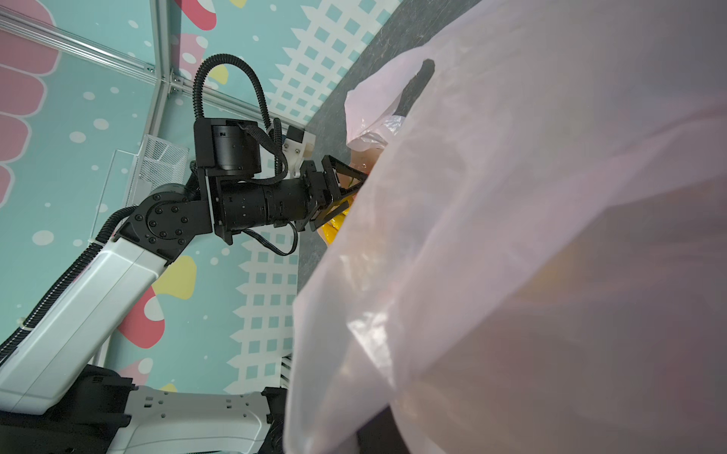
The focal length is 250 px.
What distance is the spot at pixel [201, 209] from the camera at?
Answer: ~27.8 centimetres.
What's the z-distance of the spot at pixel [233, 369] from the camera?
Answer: ~68.7 centimetres.
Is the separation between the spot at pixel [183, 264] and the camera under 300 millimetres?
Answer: No.
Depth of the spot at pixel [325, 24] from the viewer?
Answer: ~60.2 centimetres.
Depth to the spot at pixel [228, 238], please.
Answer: ~31.6 centimetres.
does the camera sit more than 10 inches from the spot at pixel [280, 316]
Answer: Yes.
